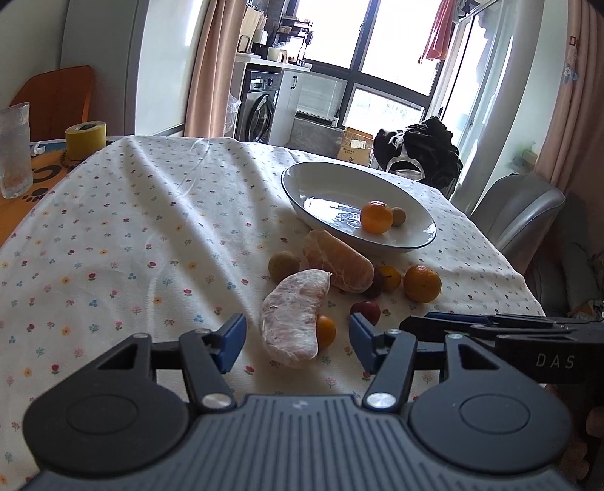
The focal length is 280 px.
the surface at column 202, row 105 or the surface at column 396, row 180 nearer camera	surface at column 396, row 180
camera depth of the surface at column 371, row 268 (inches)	9.2
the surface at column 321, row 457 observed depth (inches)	1.6
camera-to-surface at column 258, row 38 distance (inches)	65.9
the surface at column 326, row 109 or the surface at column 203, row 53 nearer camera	surface at column 203, row 53
